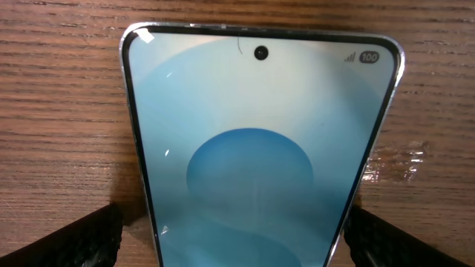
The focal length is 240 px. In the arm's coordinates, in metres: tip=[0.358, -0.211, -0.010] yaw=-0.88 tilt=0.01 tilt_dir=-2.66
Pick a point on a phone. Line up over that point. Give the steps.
Phone: pixel (259, 141)
Where the gripper would land: (235, 219)
Error right in the image ~ 0.007 m
Error up in the image ~ 0.040 m
Image right, in the arm's axes = (cos(yaw), sin(yaw)) = (cos(-0.88), sin(-0.88)) = (0.637, -0.771)
Image up, in the arm's axes = (-sin(yaw), cos(yaw)) = (0.771, 0.637)
Move = error right * image right + error up * image up = 0.007 * (0.637, -0.771) + 0.040 * (0.771, 0.637) = (0.035, 0.020) m
Goal = tip + move = (0.358, -0.211) + (0.035, 0.020) = (0.393, -0.191) m
Length of the move = sqrt(0.035**2 + 0.020**2) = 0.040 m
Lined up already (within 0.02 m)? 0.040 >= 0.02, so no
